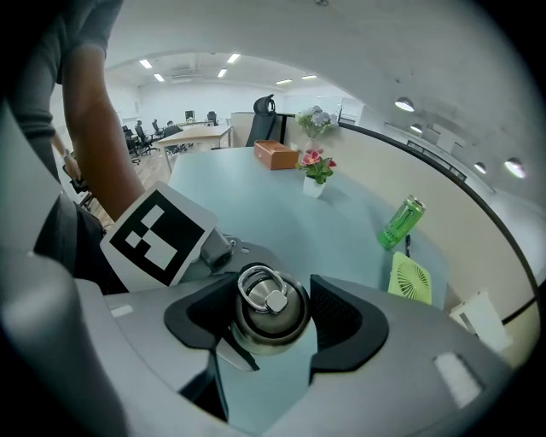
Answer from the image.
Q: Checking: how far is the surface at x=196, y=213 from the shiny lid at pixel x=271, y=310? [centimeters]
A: 9.1 centimetres
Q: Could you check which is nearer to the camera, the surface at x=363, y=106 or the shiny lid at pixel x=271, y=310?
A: the shiny lid at pixel x=271, y=310
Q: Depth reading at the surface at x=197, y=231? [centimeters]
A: 9.1 centimetres
